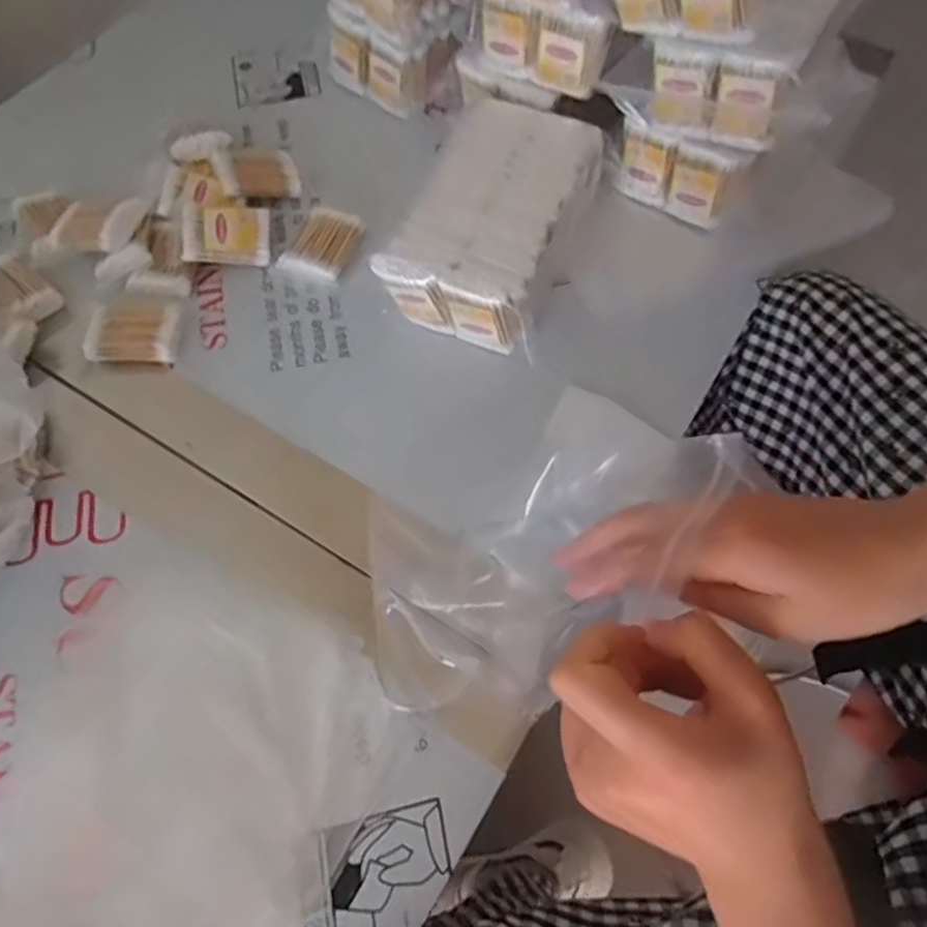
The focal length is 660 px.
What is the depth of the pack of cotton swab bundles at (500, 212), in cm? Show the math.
Endpoints: (536, 109), (426, 329)
Real size ≈ 21.1 cm
Apparent size = √((536 - 426)² + (329 - 109)²) = 246 px
Distance = focal length · real size / apparent size = 660 · 21.1 / 246 = 56.6 cm
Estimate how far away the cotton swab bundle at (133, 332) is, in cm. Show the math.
Endpoints: (86, 330), (180, 334)
Real size ≈ 7.9 cm
Apparent size = √((180 - 86)² + (334 - 330)²) = 94 px
Distance = focal length · real size / apparent size = 660 · 7.9 / 94 = 55.5 cm
